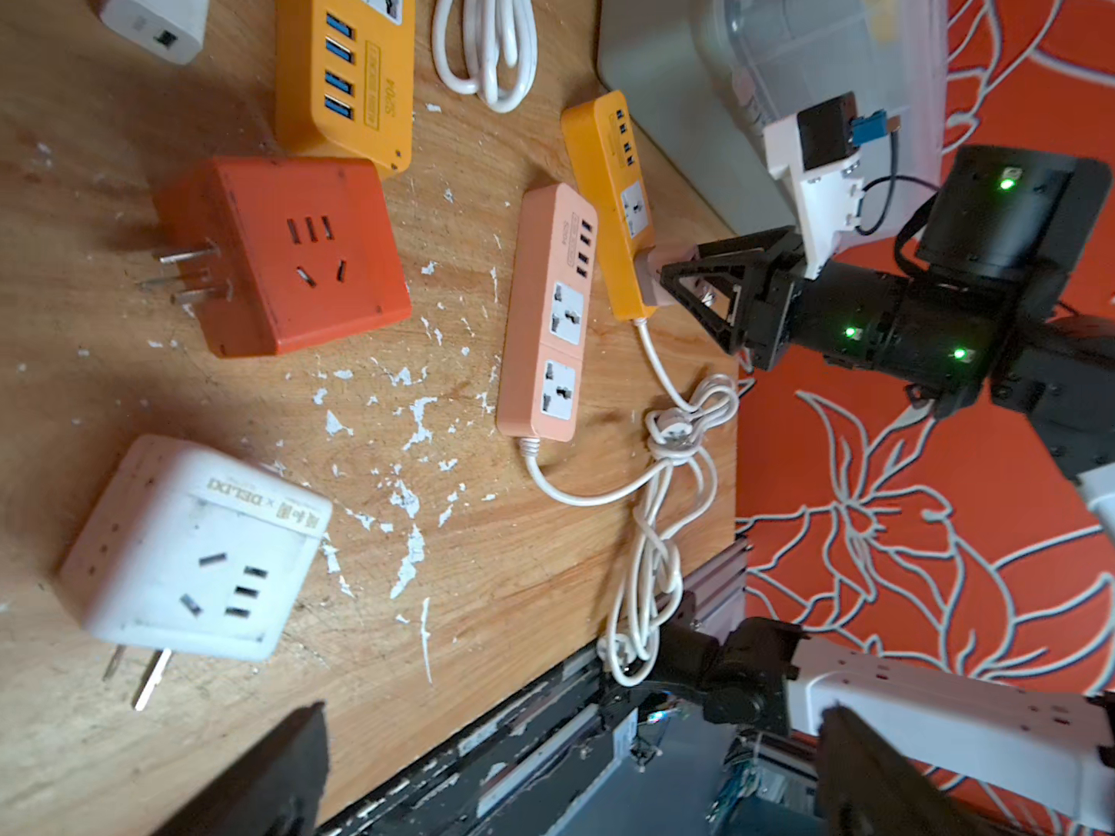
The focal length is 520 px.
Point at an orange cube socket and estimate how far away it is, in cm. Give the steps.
Position in the image: (277, 229)
Edge pixels: (181, 273), (389, 220)
Apparent span = sqrt((389 - 181)^2 + (273 - 220)^2) = 215 px
Actual span: about 7.9 cm
Distance from the camera = focal length * actual span / apparent span = 520 * 7.9 / 215 = 19.1 cm
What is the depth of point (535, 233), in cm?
34.2
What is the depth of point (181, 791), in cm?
21.1
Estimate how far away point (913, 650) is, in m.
0.68
